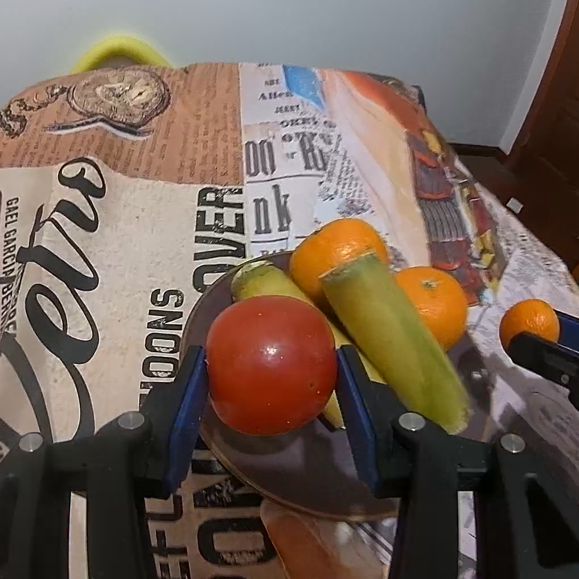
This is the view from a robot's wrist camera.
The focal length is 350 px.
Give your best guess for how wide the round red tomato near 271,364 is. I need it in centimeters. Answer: roughly 4.2cm
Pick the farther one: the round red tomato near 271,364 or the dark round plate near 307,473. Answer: My answer is the dark round plate.
